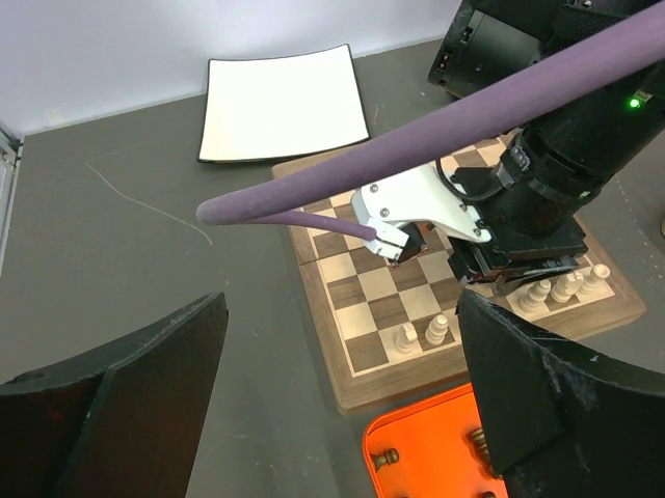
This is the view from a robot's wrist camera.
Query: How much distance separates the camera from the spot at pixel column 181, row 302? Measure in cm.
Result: 41
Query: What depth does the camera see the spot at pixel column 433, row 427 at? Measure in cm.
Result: 33
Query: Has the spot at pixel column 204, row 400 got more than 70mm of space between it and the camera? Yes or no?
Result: Yes
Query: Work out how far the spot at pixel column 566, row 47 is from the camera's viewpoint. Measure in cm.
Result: 18
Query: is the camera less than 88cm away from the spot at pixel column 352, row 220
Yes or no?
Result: Yes
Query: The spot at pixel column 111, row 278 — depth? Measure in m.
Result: 0.44
